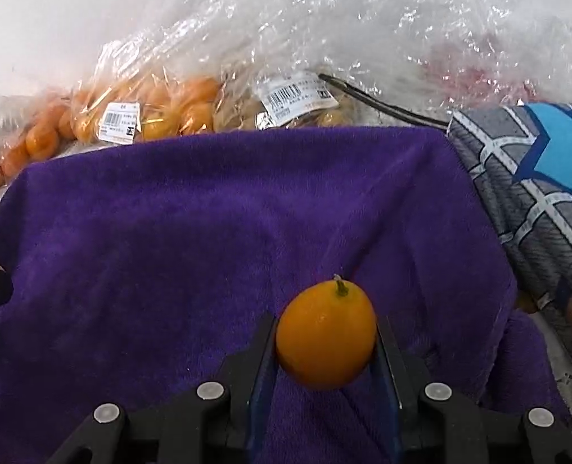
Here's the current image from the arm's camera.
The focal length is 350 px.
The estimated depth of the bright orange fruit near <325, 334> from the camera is 3.6in.
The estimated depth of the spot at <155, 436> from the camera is 2.6in.
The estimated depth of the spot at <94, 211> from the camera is 8.9in.
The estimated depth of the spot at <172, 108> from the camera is 10.3in.
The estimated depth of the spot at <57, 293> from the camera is 7.2in.
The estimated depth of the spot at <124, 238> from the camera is 8.1in.
